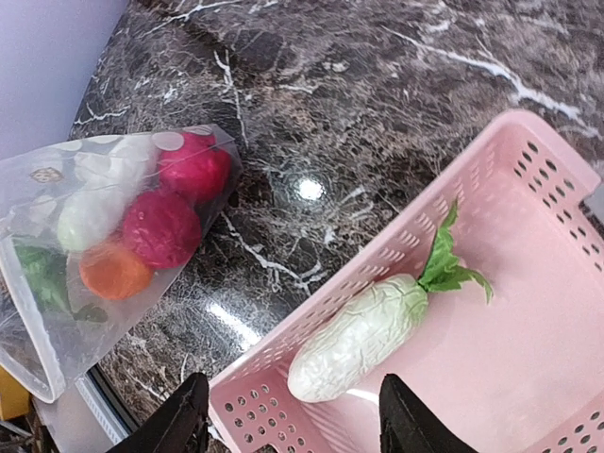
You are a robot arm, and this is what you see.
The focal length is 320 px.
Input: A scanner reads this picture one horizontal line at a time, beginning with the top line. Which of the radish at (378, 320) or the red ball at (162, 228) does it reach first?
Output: the red ball
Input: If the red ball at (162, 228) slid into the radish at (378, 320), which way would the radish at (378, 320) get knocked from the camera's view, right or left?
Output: right
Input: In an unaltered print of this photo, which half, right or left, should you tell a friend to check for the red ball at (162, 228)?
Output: left
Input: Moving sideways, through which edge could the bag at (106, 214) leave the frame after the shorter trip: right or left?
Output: left
